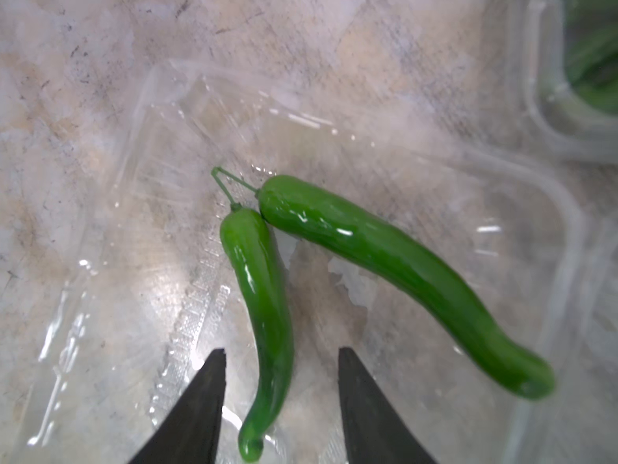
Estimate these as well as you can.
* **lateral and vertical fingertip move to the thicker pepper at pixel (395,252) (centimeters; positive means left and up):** (-4, +4)
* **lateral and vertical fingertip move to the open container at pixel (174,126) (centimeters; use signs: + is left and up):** (+6, +7)
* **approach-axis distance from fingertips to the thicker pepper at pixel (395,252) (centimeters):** 1
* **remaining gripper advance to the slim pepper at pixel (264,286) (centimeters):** 1
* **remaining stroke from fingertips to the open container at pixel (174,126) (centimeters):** 8
